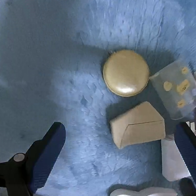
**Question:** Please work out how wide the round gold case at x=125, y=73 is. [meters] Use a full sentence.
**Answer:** The width across the round gold case at x=125, y=73 works out to 0.054m.

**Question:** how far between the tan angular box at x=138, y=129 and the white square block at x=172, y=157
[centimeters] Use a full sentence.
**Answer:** Measured point to point, the tan angular box at x=138, y=129 and the white square block at x=172, y=157 are 5.6cm apart.

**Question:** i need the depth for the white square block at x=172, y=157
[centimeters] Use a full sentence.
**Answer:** The distance from the camera to the white square block at x=172, y=157 is 16.5cm.

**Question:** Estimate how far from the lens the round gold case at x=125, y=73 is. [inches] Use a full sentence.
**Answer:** The round gold case at x=125, y=73 sits 7.1in from the camera.

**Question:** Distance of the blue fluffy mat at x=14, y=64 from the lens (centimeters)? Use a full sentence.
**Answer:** The camera sees the blue fluffy mat at x=14, y=64 at a depth of 17.6cm.

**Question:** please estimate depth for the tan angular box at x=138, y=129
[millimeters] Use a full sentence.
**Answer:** The range from the camera to the tan angular box at x=138, y=129 is 167mm.

